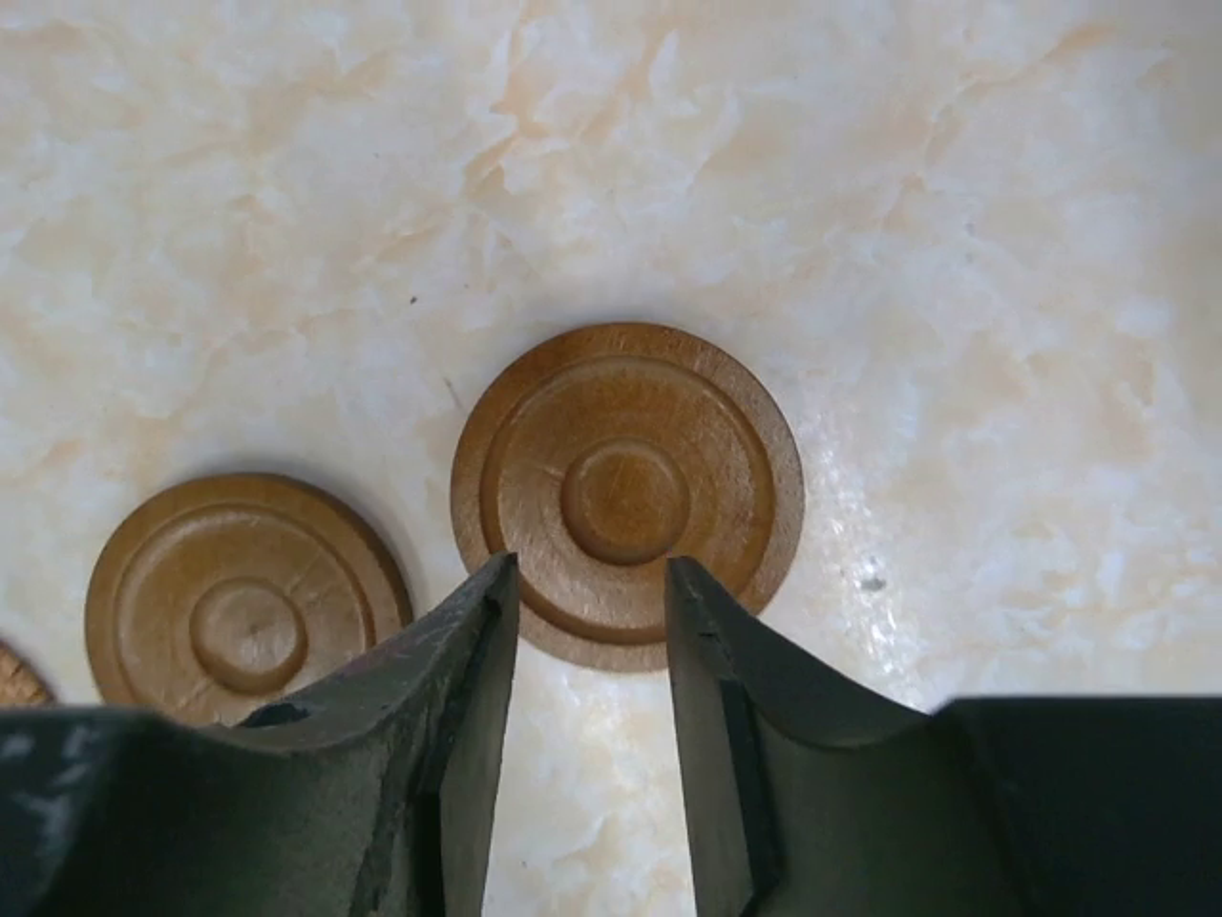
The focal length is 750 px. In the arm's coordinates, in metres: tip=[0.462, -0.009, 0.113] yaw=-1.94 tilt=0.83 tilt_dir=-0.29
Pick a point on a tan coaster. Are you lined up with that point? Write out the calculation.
Tan coaster: at (23, 688)
Where the gripper would land, going straight down: (618, 516)
Error right in the picture: about -0.206 m
Error up in the picture: about -0.064 m
Picture right, in the arm's axes = (cos(yaw), sin(yaw)) = (cos(-1.94), sin(-1.94)) = (-0.361, -0.933)
Picture up, in the arm's axes = (-sin(yaw), cos(yaw)) = (0.933, -0.361)
Move = error right * picture right + error up * picture up = -0.206 * (-0.361, -0.933) + (-0.064) * (0.933, -0.361) = (0.015, 0.215) m
Target = tip + move = (0.462, -0.009) + (0.015, 0.215) = (0.477, 0.206) m
Length of the move = sqrt(0.015^2 + 0.215^2) = 0.216 m
Lined up (within 0.02 m)? 0.216 >= 0.02, so no
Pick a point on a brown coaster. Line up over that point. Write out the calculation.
Brown coaster: at (239, 587)
Where the gripper would land, going straight down: (618, 516)
Error right in the picture: about -0.125 m
Error up in the picture: about -0.026 m
Picture right, in the arm's axes = (cos(yaw), sin(yaw)) = (cos(-1.94), sin(-1.94)) = (-0.361, -0.933)
Picture up, in the arm's axes = (-sin(yaw), cos(yaw)) = (0.933, -0.361)
Move = error right * picture right + error up * picture up = -0.125 * (-0.361, -0.933) + (-0.026) * (0.933, -0.361) = (0.021, 0.126) m
Target = tip + move = (0.462, -0.009) + (0.021, 0.126) = (0.483, 0.117) m
Length of the move = sqrt(0.021^2 + 0.126^2) = 0.128 m
Lined up before moving (within 0.02 m)? 0.128 >= 0.02, so no
